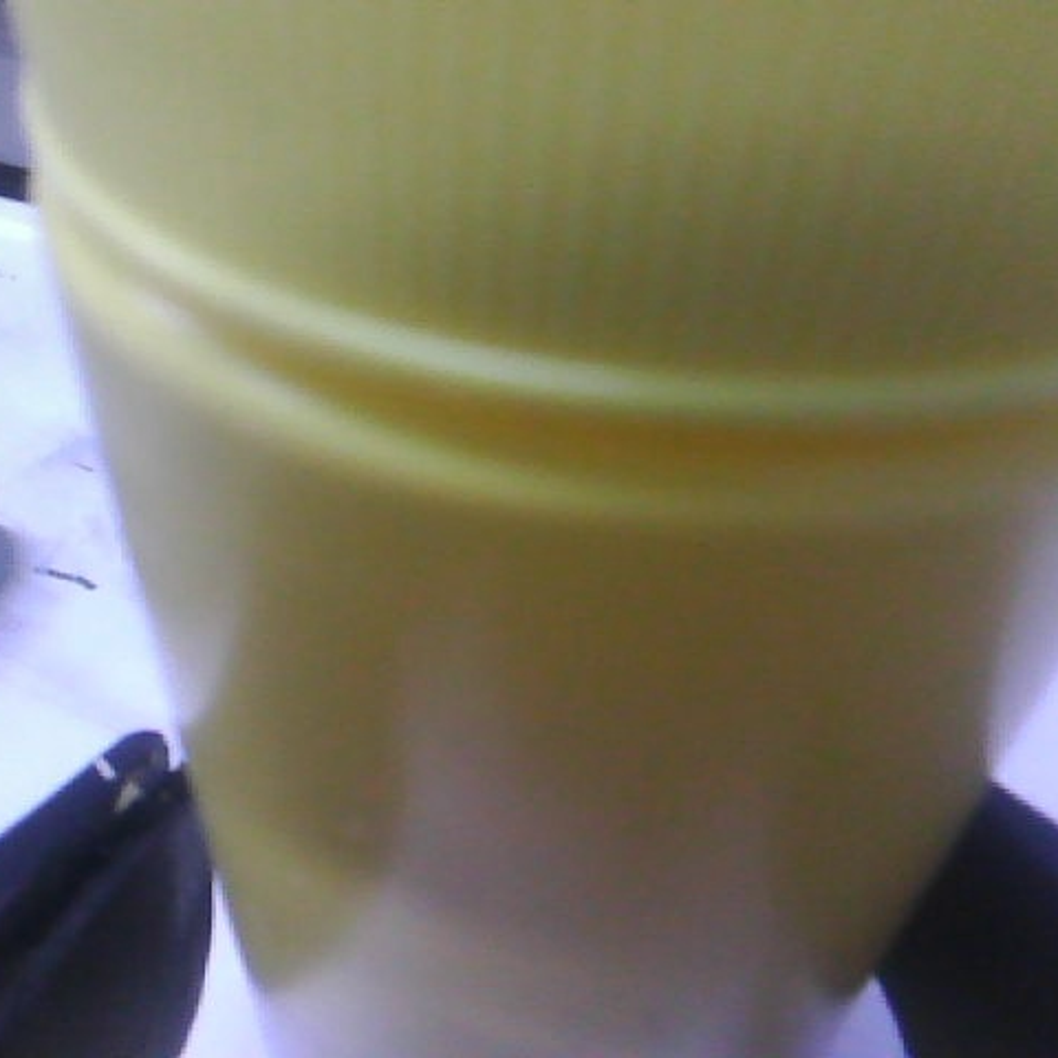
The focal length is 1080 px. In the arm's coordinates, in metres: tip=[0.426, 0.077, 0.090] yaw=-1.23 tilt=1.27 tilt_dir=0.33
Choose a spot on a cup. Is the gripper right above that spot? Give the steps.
Cup: pixel (646, 413)
Where the gripper would land: (519, 801)
Error right in the image ~ 0.012 m
Error up in the image ~ 0.019 m
Image right, in the arm's axes = (cos(yaw), sin(yaw)) = (cos(-1.23), sin(-1.23)) = (0.334, -0.942)
Image up, in the arm's axes = (-sin(yaw), cos(yaw)) = (0.942, 0.334)
Move = error right * image right + error up * image up = 0.012 * (0.334, -0.942) + 0.019 * (0.942, 0.334) = (0.022, -0.005) m
Goal = tip + move = (0.426, 0.077) + (0.022, -0.005) = (0.448, 0.072) m
Distance to move = sqrt(0.022**2 + (-0.005)**2) = 0.023 m
Lined up (within 0.02 m)? 0.023 >= 0.02, so no
